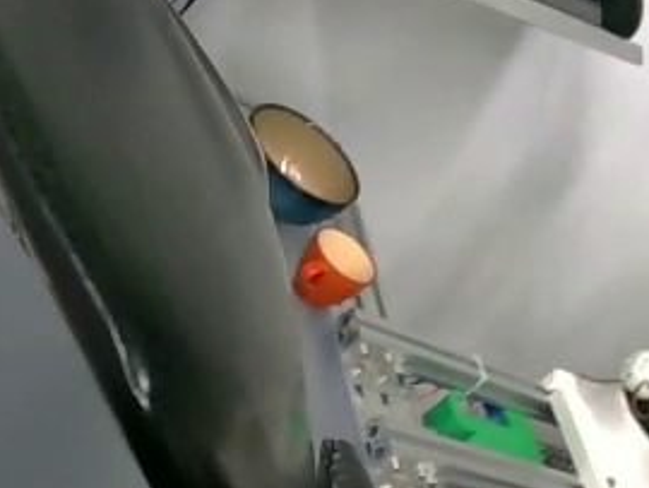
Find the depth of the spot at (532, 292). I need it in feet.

about 4.7 ft

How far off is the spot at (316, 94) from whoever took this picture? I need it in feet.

about 3.6 ft

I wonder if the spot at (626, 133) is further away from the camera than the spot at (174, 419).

yes

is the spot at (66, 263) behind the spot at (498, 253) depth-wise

no

